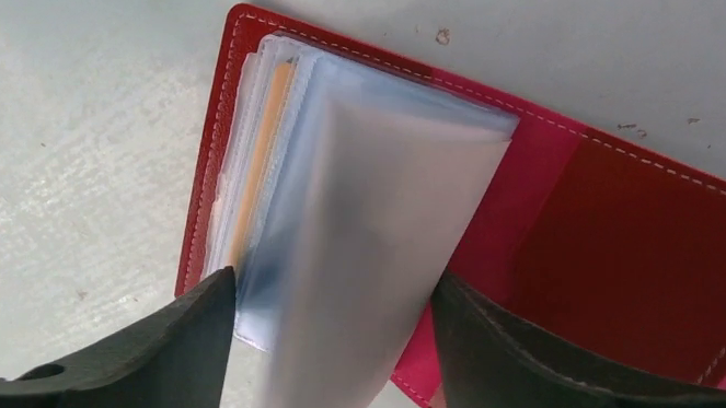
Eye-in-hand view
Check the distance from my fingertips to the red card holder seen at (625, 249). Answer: 8.2 cm
